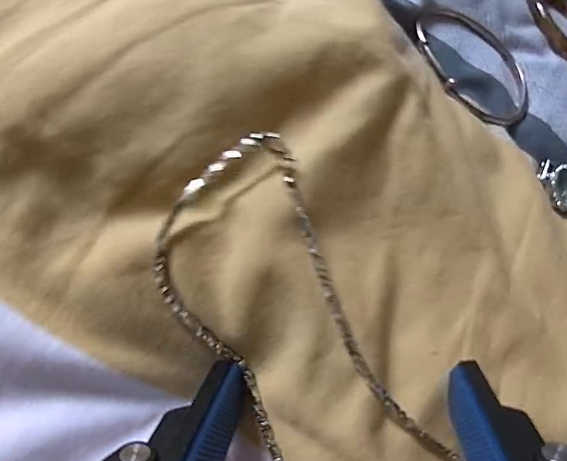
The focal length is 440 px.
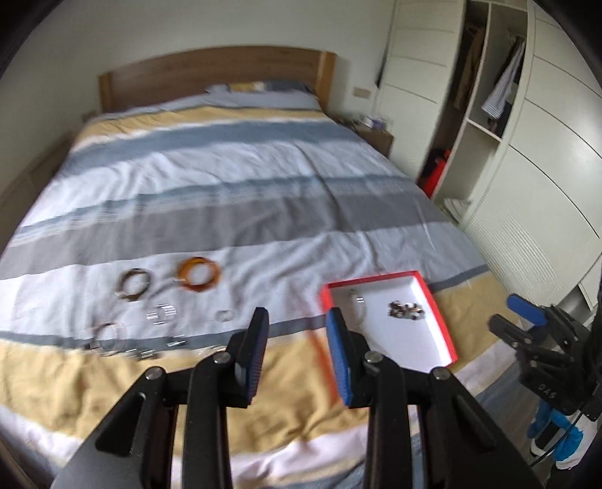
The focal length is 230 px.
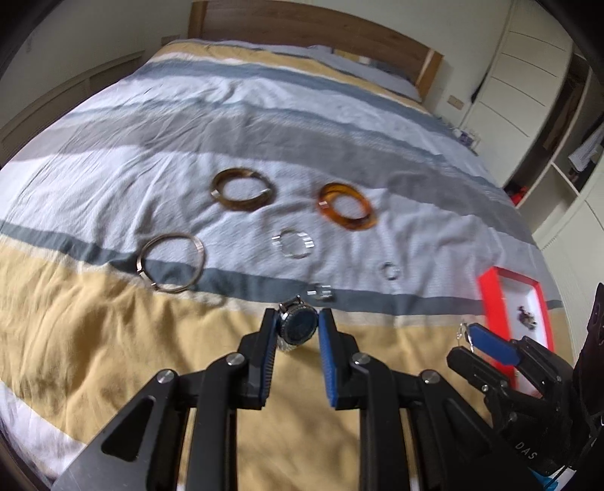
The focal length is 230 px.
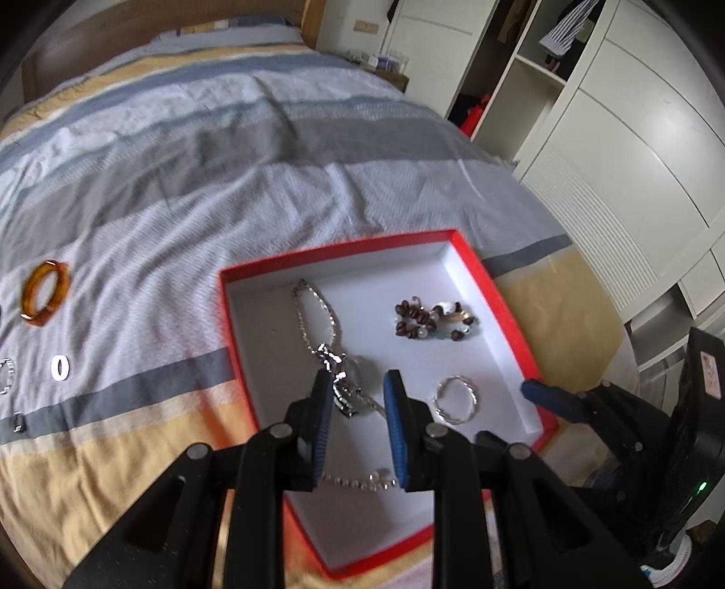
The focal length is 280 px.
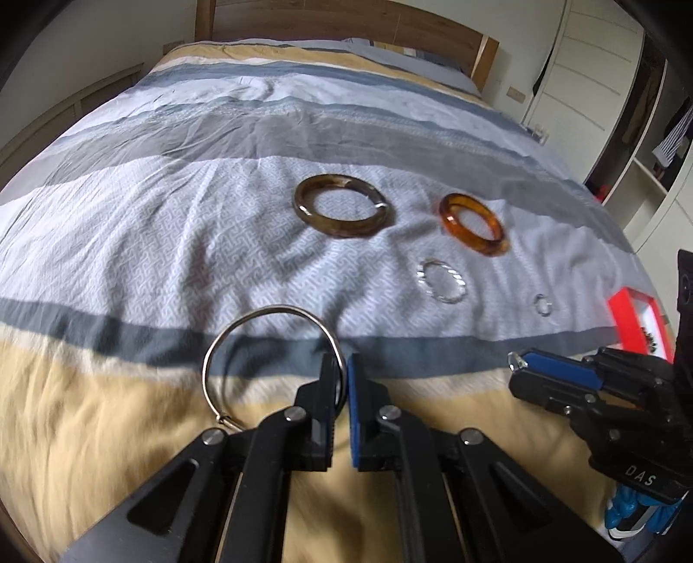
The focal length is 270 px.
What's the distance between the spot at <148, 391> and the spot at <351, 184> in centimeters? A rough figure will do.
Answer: Approximately 21 centimetres
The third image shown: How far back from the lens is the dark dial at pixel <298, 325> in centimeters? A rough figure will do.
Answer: Approximately 11 centimetres
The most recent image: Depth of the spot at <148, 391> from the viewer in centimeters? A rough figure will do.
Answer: Approximately 9 centimetres
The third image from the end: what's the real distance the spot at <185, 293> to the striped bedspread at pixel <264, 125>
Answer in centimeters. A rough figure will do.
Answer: Approximately 34 centimetres
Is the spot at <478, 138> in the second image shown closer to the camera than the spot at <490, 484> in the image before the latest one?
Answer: Nope
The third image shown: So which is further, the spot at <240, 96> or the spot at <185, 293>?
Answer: The spot at <240, 96>
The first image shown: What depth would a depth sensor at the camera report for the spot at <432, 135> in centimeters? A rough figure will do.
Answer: Approximately 14 centimetres
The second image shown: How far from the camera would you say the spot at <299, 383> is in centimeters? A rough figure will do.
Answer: Approximately 30 centimetres
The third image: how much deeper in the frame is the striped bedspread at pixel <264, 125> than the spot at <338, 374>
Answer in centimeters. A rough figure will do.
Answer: Approximately 31 centimetres
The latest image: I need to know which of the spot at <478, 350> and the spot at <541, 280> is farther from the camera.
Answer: The spot at <541, 280>
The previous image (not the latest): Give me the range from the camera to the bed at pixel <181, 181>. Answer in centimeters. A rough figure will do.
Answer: Approximately 24 centimetres
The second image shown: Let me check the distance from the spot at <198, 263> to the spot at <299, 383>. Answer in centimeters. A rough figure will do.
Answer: Approximately 29 centimetres
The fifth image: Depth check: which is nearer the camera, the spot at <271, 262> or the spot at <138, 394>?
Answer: The spot at <138, 394>
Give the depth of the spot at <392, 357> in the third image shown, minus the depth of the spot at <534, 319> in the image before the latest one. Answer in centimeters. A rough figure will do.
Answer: -7 centimetres
